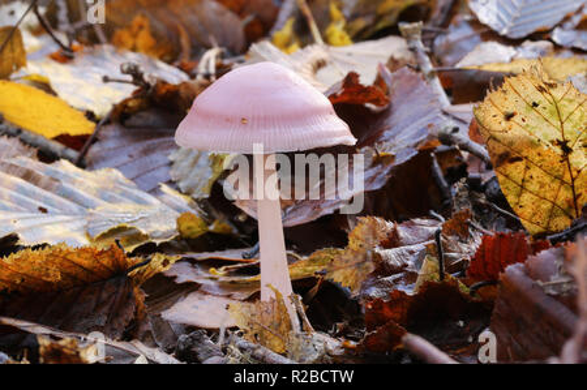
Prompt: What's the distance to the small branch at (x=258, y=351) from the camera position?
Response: 8.6 in

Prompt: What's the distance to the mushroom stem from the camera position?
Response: 9.9 in

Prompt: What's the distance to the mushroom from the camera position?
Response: 8.9 in

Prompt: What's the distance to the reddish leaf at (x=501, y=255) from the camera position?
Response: 8.6 in

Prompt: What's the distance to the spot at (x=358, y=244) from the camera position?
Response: 10.0 in

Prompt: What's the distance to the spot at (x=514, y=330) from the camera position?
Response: 7.9 in

